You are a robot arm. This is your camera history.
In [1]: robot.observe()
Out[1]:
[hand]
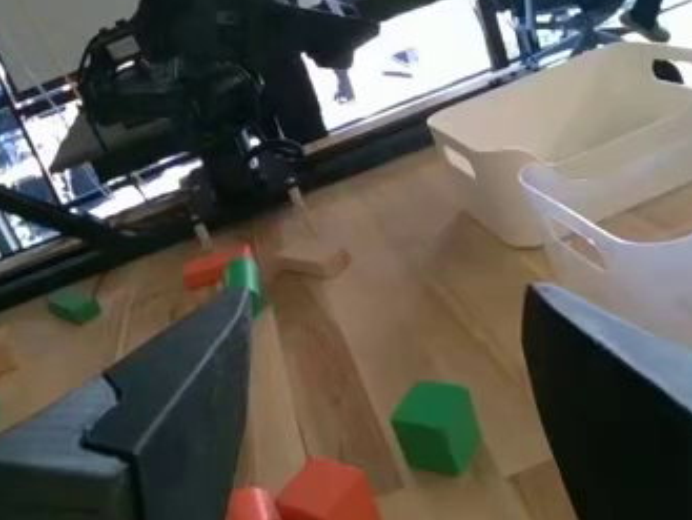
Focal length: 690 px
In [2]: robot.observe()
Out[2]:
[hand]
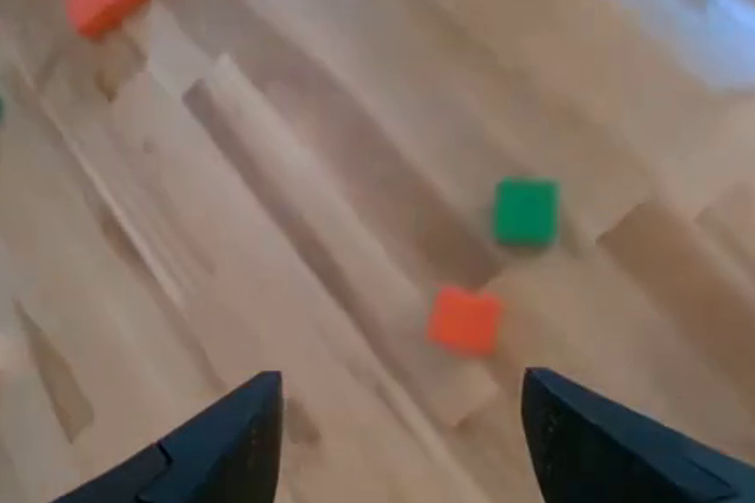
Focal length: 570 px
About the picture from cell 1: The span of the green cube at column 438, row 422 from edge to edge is 4.3 cm.
